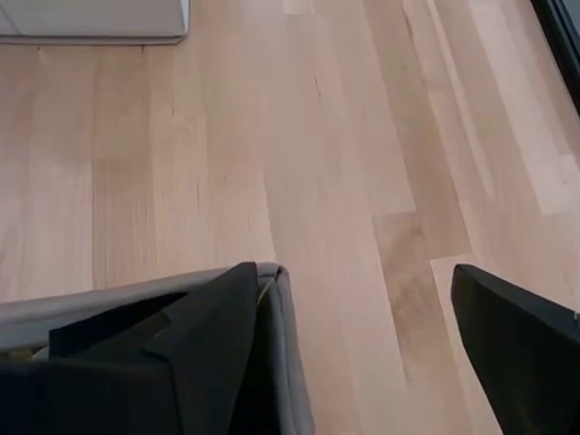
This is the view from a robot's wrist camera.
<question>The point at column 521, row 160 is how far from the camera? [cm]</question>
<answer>40.7 centimetres</answer>
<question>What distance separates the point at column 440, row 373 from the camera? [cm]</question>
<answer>32.2 centimetres</answer>
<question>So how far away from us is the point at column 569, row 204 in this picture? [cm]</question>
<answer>39.5 centimetres</answer>
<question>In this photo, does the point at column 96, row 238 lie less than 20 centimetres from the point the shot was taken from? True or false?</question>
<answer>false</answer>
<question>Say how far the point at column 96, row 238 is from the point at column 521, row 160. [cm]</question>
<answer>41.9 centimetres</answer>
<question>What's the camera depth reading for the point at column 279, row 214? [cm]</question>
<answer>35.1 centimetres</answer>
